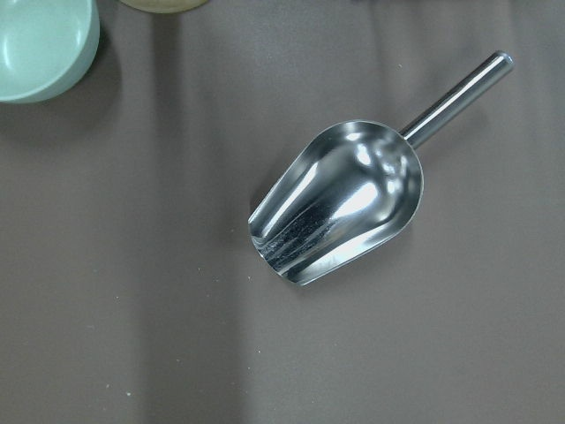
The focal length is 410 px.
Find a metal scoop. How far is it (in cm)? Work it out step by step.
Position in the image: (340, 210)
Edge pixels: (273, 269), (464, 78)
Apparent span = √((464 - 273)² + (269 - 78)²) = 270 px
Physical span ≈ 21.0 cm
Distance from the camera = focal length × physical span / apparent span = 410 × 21.0 / 270 = 31.9 cm
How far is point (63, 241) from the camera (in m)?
0.35
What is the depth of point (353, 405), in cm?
34.3
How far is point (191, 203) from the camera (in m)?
0.35
